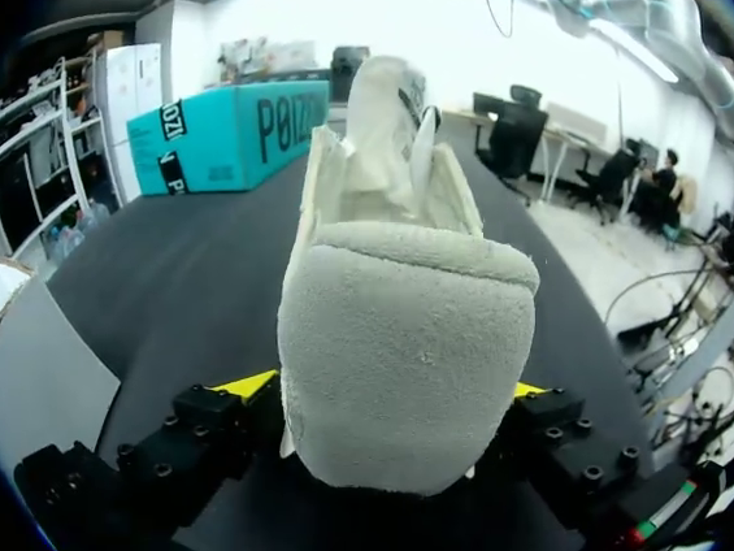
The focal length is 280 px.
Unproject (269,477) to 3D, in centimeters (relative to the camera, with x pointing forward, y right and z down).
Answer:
(9.7, -4.7, 9.5)

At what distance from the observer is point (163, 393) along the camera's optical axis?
0.13 meters

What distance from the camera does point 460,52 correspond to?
82.30 inches

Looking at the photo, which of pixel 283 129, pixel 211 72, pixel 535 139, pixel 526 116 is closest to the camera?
pixel 283 129

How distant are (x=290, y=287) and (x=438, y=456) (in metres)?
0.06

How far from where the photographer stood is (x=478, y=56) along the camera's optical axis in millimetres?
2080

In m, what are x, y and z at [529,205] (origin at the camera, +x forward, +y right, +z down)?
(2.265, 1.565, -0.674)

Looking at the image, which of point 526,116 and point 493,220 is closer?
point 493,220

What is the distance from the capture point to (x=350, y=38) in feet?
6.91

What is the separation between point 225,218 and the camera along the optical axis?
11.67 inches

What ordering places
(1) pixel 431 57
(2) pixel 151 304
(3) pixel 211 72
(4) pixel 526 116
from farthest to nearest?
(3) pixel 211 72 → (1) pixel 431 57 → (4) pixel 526 116 → (2) pixel 151 304

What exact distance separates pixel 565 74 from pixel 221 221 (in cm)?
381.5

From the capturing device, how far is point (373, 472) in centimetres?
6.5

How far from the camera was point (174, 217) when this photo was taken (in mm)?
309

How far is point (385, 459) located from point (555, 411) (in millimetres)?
50

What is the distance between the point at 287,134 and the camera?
0.43 meters

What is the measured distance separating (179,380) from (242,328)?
58 mm

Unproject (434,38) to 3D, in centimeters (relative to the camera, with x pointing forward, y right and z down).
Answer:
(202.6, 67.2, -251.2)

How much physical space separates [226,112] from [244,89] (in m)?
0.04

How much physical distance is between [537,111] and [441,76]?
4.231 ft

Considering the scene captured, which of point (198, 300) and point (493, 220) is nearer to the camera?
point (198, 300)

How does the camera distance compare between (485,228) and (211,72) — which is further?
(211,72)

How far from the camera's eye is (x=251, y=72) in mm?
2386
